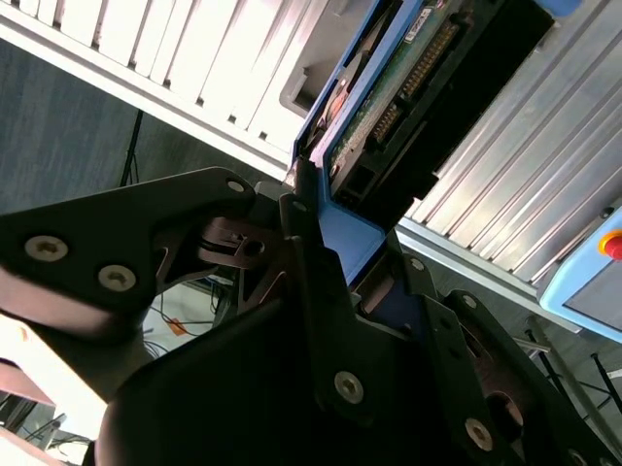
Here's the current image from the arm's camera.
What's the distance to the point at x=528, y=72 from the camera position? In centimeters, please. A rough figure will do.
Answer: 42 centimeters
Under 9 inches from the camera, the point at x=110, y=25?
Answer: No
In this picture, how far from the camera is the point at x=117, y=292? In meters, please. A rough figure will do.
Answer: 0.07 meters
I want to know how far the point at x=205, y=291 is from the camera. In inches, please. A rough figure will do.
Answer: 56 inches
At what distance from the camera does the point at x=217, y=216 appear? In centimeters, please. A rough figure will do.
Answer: 10 centimeters
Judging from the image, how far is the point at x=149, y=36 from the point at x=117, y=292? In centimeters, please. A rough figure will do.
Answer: 42 centimeters
